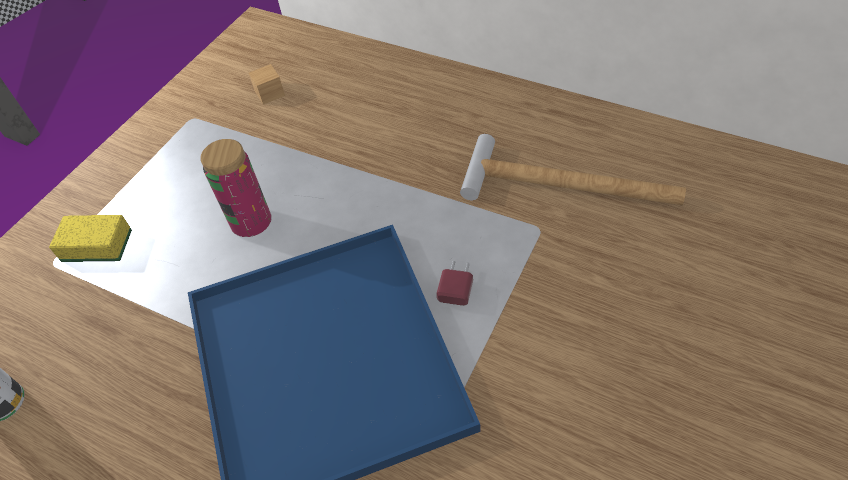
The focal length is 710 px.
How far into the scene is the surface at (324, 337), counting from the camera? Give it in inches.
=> 35.0
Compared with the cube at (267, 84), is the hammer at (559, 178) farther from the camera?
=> No.
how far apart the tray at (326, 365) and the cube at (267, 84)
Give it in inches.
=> 20.5
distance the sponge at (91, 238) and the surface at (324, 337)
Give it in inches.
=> 14.6
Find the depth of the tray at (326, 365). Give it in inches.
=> 34.0
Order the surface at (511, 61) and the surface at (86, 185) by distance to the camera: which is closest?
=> surface at (86, 185)
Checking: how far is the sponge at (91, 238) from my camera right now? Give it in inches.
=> 38.6
